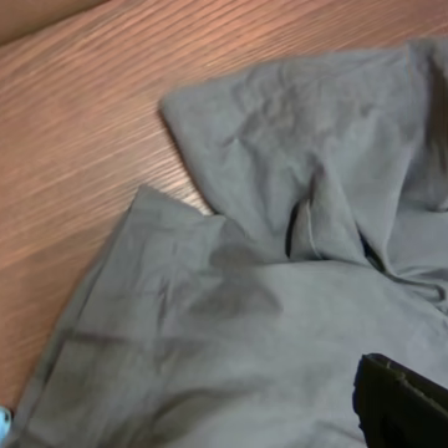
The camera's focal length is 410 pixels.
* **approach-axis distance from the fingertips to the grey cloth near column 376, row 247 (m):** 0.201
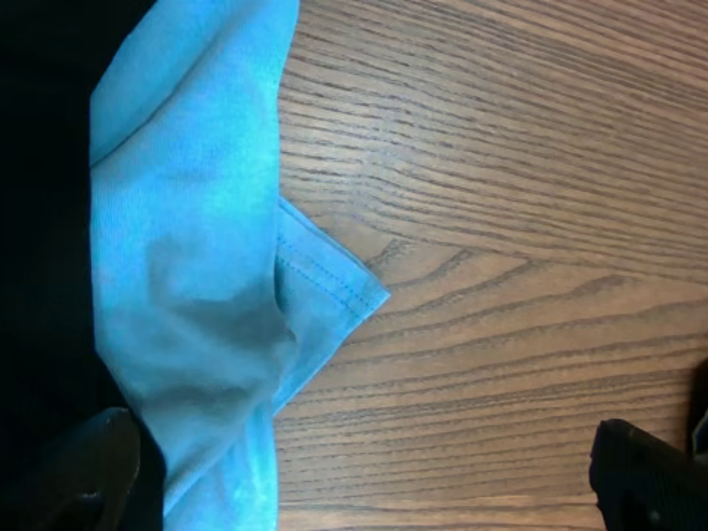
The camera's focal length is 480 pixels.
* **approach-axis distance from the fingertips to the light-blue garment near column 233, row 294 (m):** 0.072
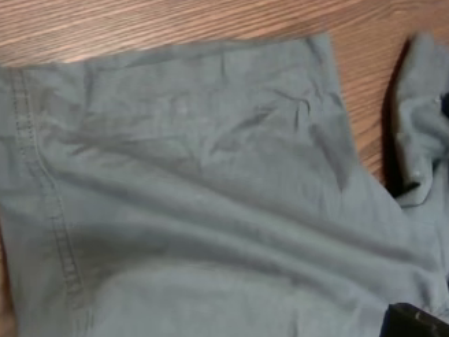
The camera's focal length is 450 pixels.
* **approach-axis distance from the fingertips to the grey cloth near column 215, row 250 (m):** 0.197
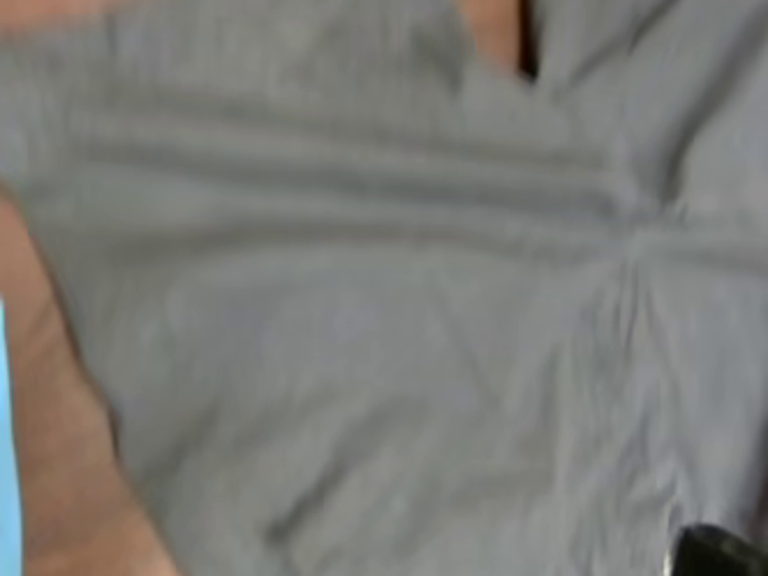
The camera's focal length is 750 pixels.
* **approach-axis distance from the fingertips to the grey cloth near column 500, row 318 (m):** 0.329
